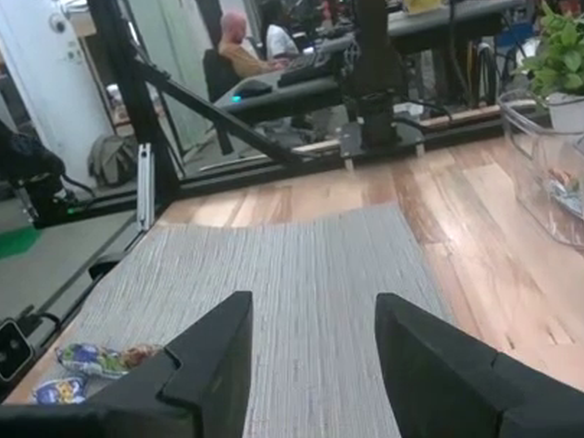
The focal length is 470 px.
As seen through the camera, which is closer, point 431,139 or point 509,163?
point 509,163

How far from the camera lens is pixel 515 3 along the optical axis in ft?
3.565

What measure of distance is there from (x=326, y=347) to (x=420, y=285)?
104 millimetres

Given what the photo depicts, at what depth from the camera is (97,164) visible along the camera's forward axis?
3.916 metres

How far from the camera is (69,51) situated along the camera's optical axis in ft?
12.406

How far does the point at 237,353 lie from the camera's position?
81 millimetres

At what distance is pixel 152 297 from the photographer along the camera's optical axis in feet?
1.606

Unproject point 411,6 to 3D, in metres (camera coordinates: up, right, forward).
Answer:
(0.627, 0.352, 1.405)

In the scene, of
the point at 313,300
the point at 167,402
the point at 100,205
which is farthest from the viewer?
the point at 100,205

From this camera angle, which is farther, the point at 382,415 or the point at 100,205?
the point at 100,205

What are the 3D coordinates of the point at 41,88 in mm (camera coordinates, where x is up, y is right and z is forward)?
(1003, -1930, 3517)

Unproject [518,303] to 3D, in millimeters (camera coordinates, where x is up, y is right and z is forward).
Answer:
(-64, 170, 357)

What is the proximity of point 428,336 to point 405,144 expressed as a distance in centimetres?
65.2

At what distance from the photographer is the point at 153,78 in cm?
69.8

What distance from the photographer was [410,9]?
1409mm

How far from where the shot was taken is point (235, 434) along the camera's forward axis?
0.275 feet

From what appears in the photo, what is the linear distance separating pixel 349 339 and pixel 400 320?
0.919 feet

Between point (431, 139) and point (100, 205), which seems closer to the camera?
point (431, 139)

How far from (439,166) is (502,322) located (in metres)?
0.349

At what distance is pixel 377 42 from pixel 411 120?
6.05 inches

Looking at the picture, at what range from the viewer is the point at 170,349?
74mm

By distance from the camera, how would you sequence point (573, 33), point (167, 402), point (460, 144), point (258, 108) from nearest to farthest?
point (167, 402) < point (573, 33) < point (460, 144) < point (258, 108)

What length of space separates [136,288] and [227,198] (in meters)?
0.276
